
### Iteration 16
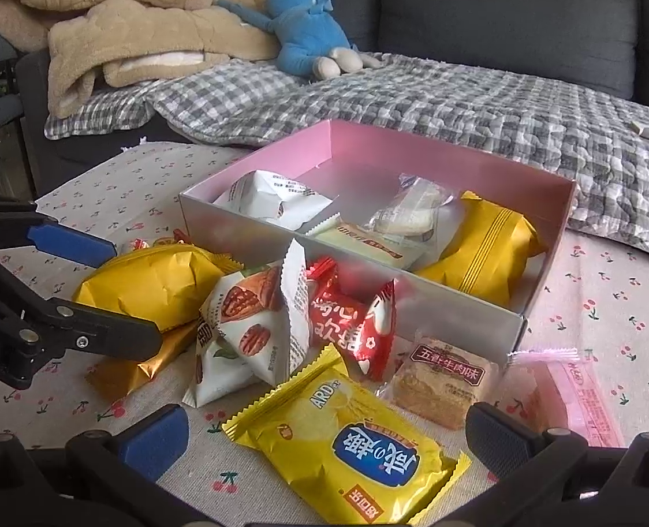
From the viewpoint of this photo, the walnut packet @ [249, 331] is 18.0cm away.
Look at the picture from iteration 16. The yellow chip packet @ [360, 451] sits 15.2cm from the camera.

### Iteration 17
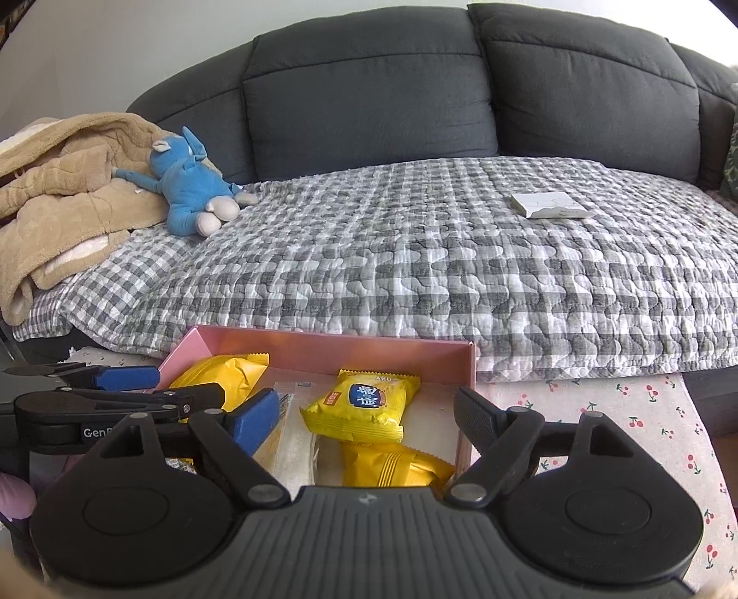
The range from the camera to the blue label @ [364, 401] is 20.5cm.
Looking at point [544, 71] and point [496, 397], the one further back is point [544, 71].
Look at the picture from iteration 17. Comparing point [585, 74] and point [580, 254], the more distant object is point [585, 74].
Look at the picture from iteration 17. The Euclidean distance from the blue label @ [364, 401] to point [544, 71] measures 73.6cm.
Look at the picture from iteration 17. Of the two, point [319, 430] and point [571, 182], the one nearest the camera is point [319, 430].
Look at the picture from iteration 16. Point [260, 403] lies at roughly 17.8cm from the camera.
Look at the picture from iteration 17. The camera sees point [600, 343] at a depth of 22.5cm.
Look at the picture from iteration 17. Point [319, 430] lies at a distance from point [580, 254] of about 25.9cm.
